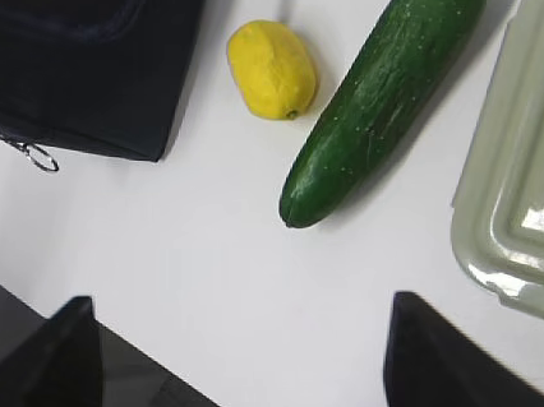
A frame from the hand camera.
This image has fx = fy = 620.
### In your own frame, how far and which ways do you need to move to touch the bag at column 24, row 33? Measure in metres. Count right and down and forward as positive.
[-0.109, -0.018, 0.247]

